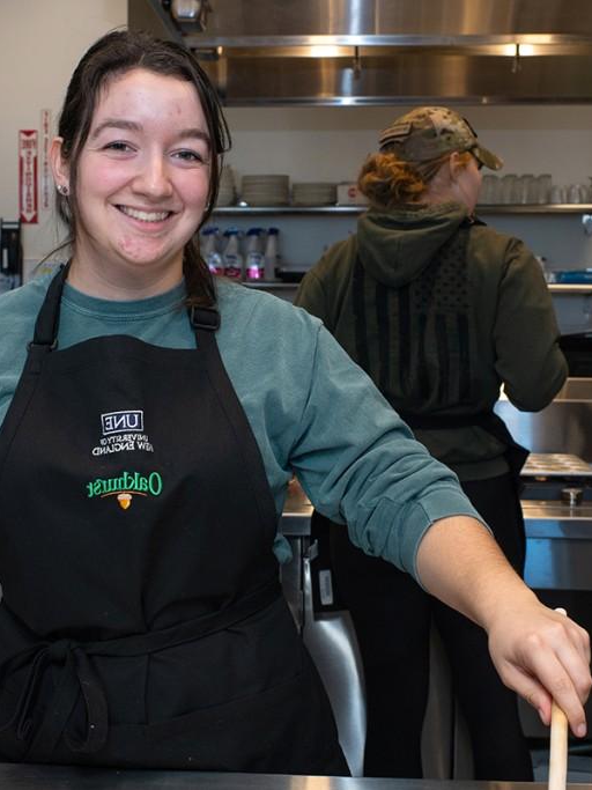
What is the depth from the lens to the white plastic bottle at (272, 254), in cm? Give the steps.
Opposite edges: (272, 227), (271, 281)
Physical span across the view ≈ 29.4 cm
Span in pixels = √((272 - 271)² + (281 - 227)²) = 54 px
Focal length ≈ 1170 px
Depth = focal length · physical span / span in pixels = 1170 · 29.4 / 54 = 637.0 cm
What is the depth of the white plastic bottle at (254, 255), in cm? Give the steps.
Opposite edges: (252, 228), (254, 281)
Physical span across the view ≈ 28.8 cm
Span in pixels = √((254 - 252)² + (281 - 228)²) = 53 px
Depth = focal length · physical span / span in pixels = 1170 · 28.8 / 53 = 635.8 cm
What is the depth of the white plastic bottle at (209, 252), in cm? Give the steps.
Opposite edges: (209, 225), (213, 273)
Physical span across the view ≈ 26.2 cm
Span in pixels = √((213 - 209)² + (273 - 225)²) = 48 px
Depth = focal length · physical span / span in pixels = 1170 · 26.2 / 48 = 638.6 cm
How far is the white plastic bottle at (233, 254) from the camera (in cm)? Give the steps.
Opposite edges: (231, 229), (234, 279)
Physical span across the view ≈ 26.7 cm
Span in pixels = √((234 - 231)² + (279 - 229)²) = 50 px
Depth = focal length · physical span / span in pixels = 1170 · 26.7 / 50 = 624.8 cm
